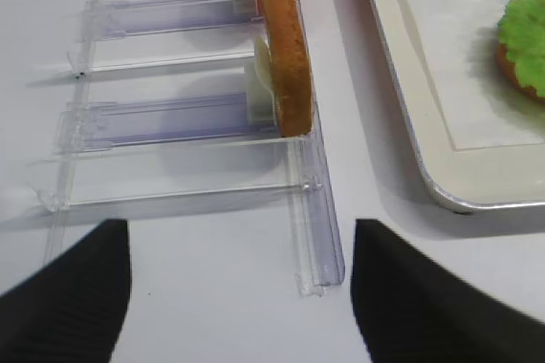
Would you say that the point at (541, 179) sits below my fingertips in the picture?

no

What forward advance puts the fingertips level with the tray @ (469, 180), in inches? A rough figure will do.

6 in

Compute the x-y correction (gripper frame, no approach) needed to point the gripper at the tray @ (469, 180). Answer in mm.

right: 145 mm / down: 60 mm

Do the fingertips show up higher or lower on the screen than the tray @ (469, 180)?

lower

